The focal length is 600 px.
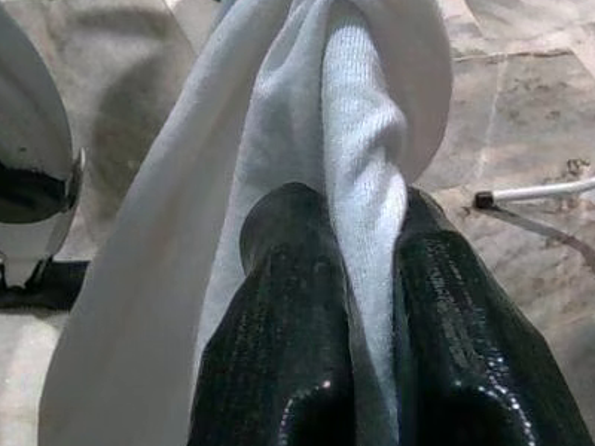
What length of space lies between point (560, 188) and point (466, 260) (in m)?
1.097

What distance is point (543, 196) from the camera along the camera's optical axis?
107.4cm

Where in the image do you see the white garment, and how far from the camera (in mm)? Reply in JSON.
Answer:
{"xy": [336, 73], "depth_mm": 86}

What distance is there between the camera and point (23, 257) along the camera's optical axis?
0.696 metres

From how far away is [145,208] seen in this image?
5.25 inches

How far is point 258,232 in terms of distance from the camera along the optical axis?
3.12 inches

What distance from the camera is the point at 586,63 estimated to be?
4.649 feet

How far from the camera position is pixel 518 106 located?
4.175 ft

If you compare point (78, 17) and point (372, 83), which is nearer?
point (372, 83)

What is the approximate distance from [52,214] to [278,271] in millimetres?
566

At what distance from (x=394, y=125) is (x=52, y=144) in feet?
1.506

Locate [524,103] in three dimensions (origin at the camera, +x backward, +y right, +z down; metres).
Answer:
(-1.281, 0.487, -0.258)

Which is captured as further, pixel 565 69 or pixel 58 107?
pixel 565 69

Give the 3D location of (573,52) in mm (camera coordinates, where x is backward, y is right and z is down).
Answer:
(-1422, 662, -409)

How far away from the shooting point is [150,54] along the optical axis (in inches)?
42.88

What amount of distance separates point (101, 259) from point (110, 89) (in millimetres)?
946

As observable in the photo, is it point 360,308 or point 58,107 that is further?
point 58,107

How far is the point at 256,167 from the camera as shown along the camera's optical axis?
0.098 m
